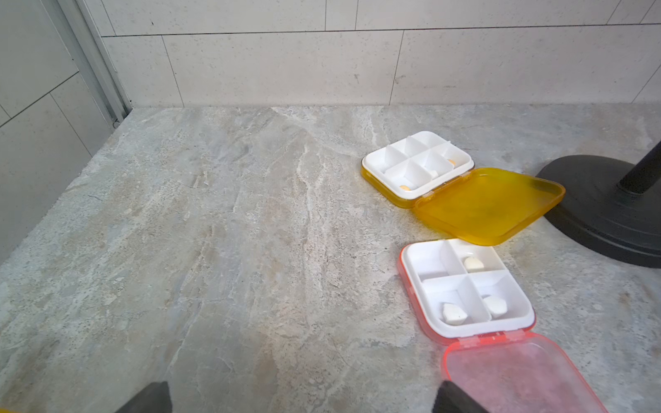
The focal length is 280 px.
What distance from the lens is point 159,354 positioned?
6.01 inches

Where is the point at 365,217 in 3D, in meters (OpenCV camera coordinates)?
(0.028, 0.010, 0.241)

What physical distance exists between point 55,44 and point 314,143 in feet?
1.073

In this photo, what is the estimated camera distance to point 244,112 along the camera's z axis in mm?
364

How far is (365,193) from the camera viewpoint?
0.862 ft

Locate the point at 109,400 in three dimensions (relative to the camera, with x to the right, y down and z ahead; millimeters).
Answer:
(-123, 101, 133)

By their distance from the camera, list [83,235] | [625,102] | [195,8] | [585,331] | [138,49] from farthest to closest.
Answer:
[625,102] → [138,49] → [195,8] → [83,235] → [585,331]

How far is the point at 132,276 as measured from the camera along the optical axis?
0.190 metres

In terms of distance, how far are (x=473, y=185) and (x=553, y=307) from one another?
0.101 meters

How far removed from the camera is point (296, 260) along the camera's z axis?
20.6 centimetres

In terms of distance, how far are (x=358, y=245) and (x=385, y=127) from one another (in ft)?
0.580

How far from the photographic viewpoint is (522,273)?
209 millimetres

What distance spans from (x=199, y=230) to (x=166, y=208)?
0.048 metres

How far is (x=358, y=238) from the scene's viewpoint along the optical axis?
0.735 feet

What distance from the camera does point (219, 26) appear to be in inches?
13.87

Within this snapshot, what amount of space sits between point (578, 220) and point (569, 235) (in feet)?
0.038

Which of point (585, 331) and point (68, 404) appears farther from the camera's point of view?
point (585, 331)

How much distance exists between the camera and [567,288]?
0.663 feet

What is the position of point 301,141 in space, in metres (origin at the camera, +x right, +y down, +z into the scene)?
(-0.035, -0.068, 0.323)

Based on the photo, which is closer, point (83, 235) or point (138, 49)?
point (83, 235)

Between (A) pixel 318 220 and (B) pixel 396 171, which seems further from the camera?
(B) pixel 396 171

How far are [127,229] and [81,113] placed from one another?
230 mm

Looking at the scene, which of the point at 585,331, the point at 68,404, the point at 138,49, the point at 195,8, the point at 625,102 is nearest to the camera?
the point at 68,404
